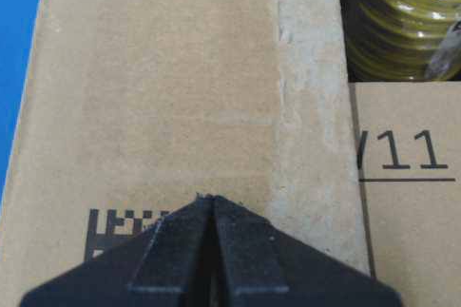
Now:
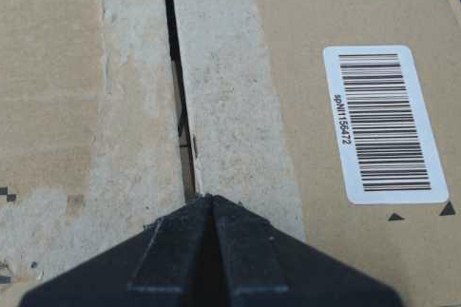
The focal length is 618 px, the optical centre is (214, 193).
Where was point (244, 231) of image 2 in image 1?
on the gripper
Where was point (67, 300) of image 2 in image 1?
on the gripper
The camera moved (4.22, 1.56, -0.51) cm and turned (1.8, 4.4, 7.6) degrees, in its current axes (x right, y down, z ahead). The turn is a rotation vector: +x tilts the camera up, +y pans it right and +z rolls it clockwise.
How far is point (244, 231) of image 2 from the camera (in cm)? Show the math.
Match in image 1: it moves with the camera, so can't triangulate
Estimated depth ≈ 12.5 cm
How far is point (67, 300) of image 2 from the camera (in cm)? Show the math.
Match in image 1: it moves with the camera, so can't triangulate
Estimated depth ≈ 9.3 cm
